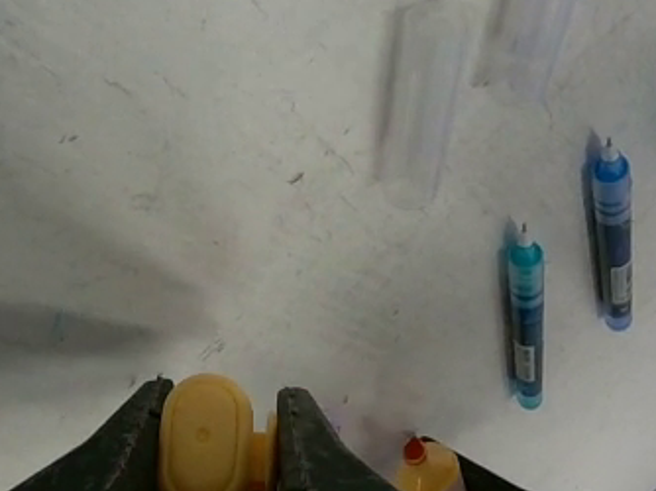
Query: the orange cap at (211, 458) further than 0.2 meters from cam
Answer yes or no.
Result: No
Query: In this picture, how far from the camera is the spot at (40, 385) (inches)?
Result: The camera is 5.6 inches from the spot at (40, 385).
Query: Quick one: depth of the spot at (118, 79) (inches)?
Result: Roughly 4.4 inches.
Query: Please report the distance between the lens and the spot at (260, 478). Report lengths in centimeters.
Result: The camera is 12.3 centimeters from the spot at (260, 478).
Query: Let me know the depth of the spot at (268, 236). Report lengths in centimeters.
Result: 15.5 centimeters.
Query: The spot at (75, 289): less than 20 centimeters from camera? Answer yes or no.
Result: Yes
